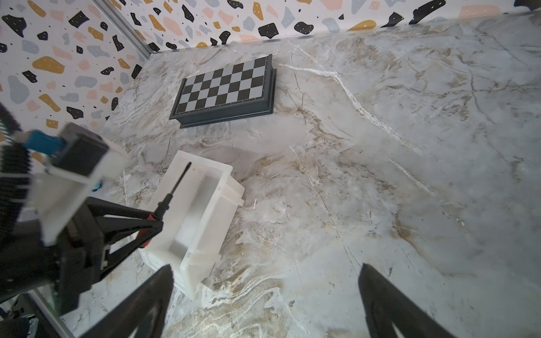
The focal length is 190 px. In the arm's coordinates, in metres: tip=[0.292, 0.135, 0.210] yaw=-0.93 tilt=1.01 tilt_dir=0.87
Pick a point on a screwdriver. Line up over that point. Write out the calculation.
Screwdriver: pixel (156, 216)
Where the gripper would land: (313, 277)
Error right in the picture ≈ -0.182 m
Error up in the picture ≈ 0.067 m
Picture right, in the arm's axes = (cos(yaw), sin(yaw)) = (cos(-0.93), sin(-0.93)) = (0.598, -0.802)
Picture up, in the arm's axes = (-sin(yaw), cos(yaw)) = (0.802, 0.598)
Move = error right * picture right + error up * picture up = -0.182 * (0.598, -0.802) + 0.067 * (0.802, 0.598) = (-0.055, 0.186) m
New position = tip + move = (0.292, 0.135) + (-0.055, 0.186) = (0.237, 0.321) m
Distance to move = sqrt((-0.055)^2 + 0.186^2) = 0.194 m
Lined up already (within 0.02 m)? 0.194 >= 0.02, so no
